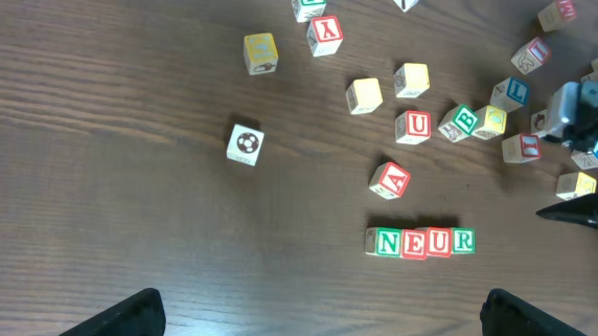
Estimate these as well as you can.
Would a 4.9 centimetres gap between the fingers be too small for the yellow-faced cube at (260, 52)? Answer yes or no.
No
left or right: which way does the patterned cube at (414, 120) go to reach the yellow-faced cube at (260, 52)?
left
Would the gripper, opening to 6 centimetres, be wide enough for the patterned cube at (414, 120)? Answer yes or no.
Yes
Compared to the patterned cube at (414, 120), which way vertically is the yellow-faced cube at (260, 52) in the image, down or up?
up
